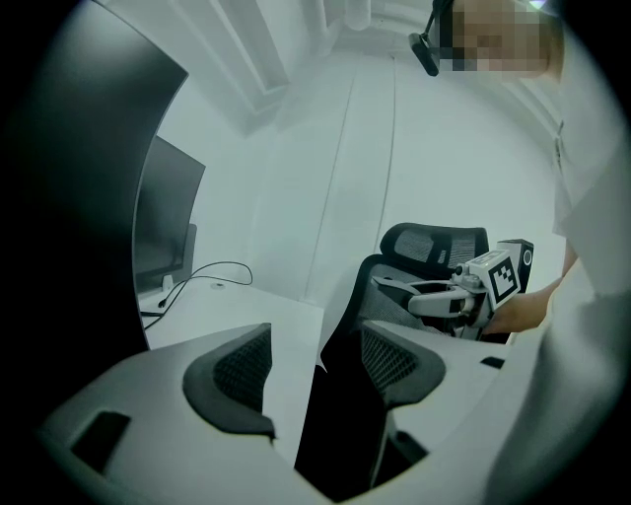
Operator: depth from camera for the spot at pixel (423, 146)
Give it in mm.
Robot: Close to 702 mm.
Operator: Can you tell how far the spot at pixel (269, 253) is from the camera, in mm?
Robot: That's 822 mm.
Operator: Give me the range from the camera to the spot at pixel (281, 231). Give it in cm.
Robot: 81.0 cm from the camera.
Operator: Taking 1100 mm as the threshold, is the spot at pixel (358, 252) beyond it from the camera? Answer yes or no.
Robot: No.
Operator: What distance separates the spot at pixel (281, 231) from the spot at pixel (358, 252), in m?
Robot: Close to 0.435 m.
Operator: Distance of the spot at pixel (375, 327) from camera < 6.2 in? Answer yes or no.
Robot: Yes.
